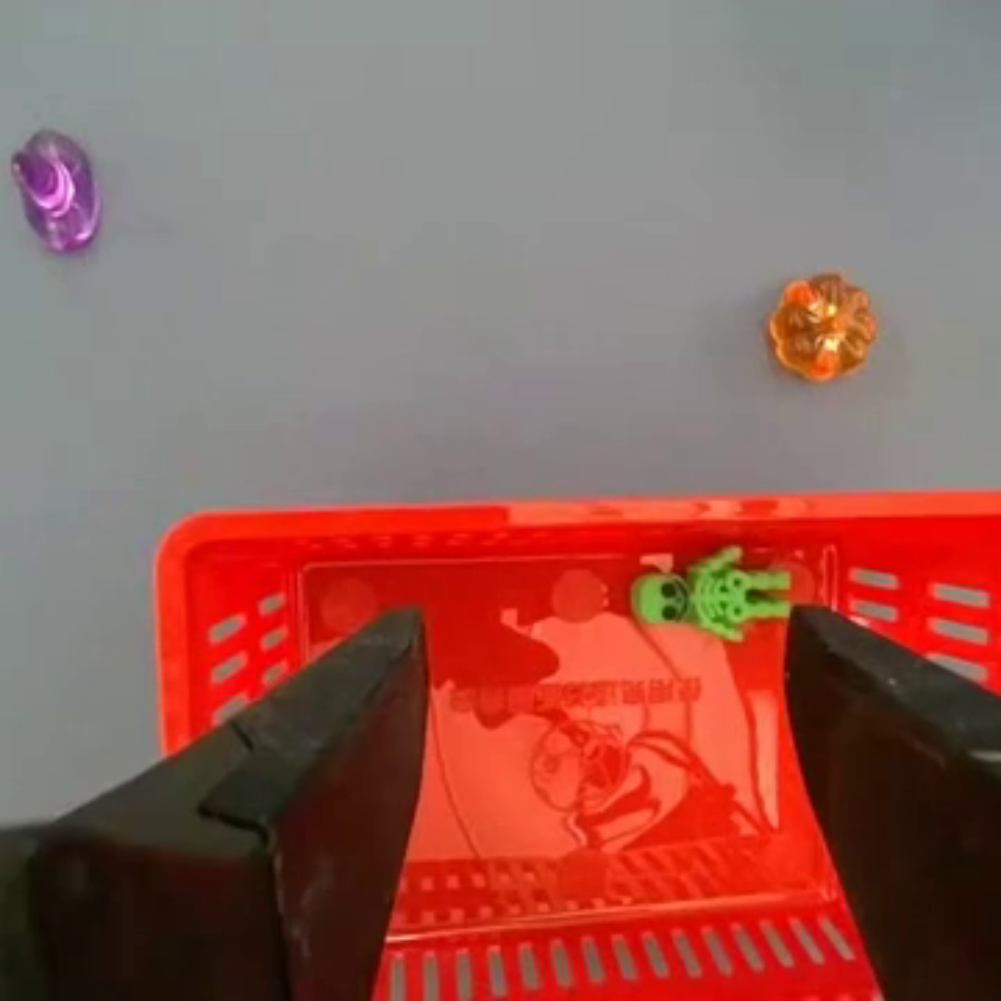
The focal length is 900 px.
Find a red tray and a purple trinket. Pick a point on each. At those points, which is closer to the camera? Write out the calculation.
Red tray: at (618, 866), depth ≈ 20.6 cm
Purple trinket: at (54, 182), depth ≈ 18.2 cm
Comparison: 18.2 < 20.6
Answer: purple trinket
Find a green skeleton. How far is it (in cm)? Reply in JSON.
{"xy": [710, 599], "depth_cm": 19.6}
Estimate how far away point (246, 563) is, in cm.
16.0
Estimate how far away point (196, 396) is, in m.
0.19
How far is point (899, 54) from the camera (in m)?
0.21
